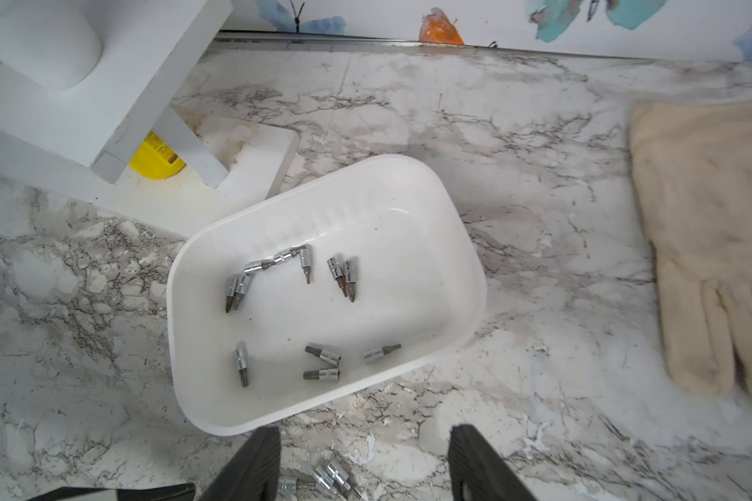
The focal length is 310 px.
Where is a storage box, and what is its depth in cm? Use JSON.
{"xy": [409, 222], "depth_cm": 30.7}
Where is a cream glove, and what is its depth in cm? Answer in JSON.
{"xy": [713, 237], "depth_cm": 24.7}
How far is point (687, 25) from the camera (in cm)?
30.3
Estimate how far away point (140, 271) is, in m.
0.348
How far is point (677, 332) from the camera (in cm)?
23.4
